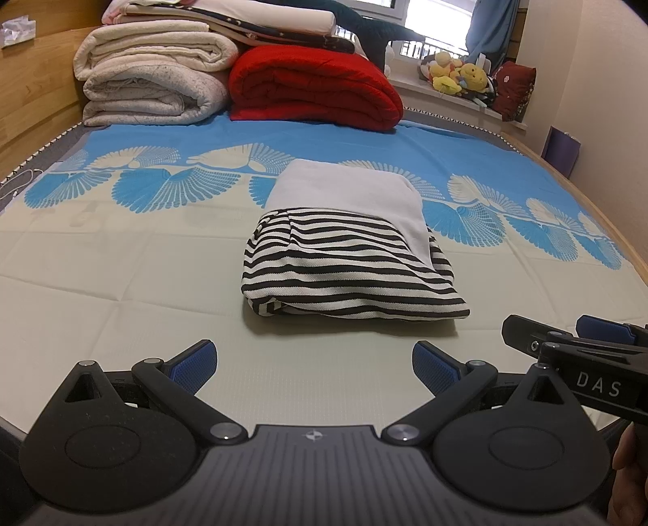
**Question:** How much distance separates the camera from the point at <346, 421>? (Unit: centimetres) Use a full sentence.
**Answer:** The depth of the point at <346, 421> is 25.2 centimetres.

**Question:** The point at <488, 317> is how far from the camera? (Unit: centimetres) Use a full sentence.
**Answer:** In this image, the depth of the point at <488, 317> is roughly 36.9 centimetres.

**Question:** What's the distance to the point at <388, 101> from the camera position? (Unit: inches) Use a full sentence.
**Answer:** The camera is separated from the point at <388, 101> by 33.2 inches.

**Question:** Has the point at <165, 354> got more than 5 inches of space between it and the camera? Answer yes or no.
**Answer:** yes

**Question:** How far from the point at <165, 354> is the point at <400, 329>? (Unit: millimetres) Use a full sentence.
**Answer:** The vector from the point at <400, 329> to the point at <165, 354> has a length of 262 millimetres.

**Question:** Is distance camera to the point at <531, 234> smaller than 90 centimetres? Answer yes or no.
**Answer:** yes

